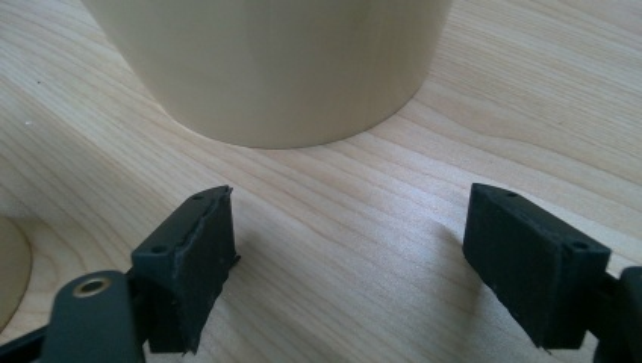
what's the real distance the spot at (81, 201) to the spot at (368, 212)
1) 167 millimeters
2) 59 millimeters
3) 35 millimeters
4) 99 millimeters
4)
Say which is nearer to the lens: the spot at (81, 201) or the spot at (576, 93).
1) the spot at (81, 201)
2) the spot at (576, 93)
1)
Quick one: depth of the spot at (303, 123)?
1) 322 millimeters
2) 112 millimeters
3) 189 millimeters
2)
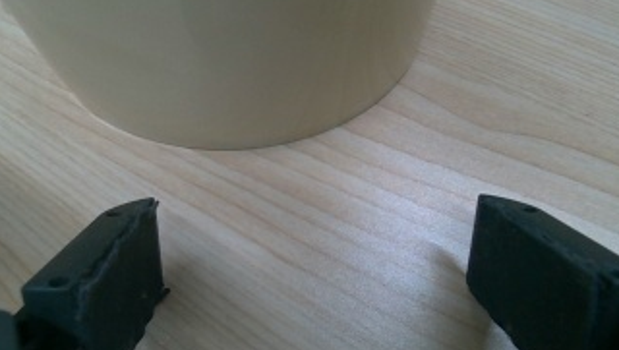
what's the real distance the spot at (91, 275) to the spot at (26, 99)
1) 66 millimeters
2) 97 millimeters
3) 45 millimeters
2)
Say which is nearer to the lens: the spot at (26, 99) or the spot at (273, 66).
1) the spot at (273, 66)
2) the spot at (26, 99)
1)
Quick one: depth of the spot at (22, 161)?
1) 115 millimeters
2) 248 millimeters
1)
